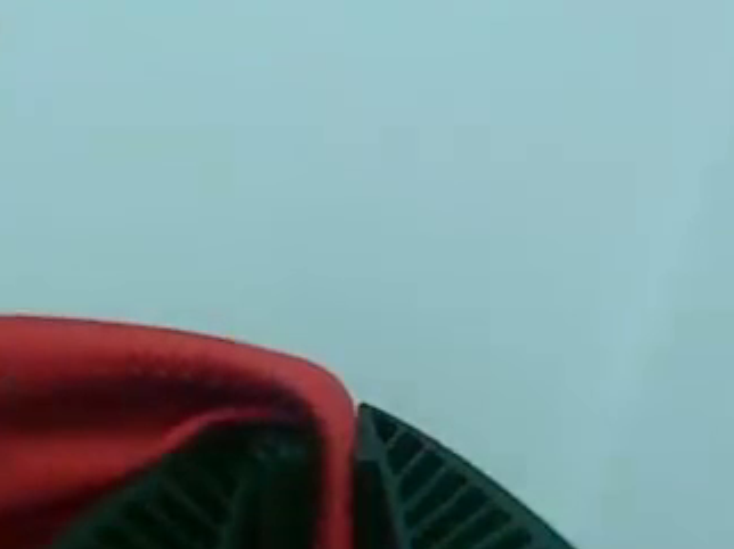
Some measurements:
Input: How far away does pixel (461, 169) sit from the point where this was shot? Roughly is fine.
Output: Pixel (461, 169) sits 65 cm from the camera.
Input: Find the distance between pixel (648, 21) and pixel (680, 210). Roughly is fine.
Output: The distance separating pixel (648, 21) and pixel (680, 210) is roughly 13 cm.
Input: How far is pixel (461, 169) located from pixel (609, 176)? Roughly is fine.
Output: As the crow flies, pixel (461, 169) to pixel (609, 176) is 11 cm.
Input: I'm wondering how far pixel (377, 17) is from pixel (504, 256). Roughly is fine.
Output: The Euclidean distance from pixel (504, 256) to pixel (377, 17) measures 17 cm.
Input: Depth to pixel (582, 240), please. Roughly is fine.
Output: In this image, the depth of pixel (582, 240) is roughly 67 cm.
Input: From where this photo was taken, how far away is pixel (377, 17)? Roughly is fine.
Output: From the viewpoint of this photo, pixel (377, 17) is 63 cm away.
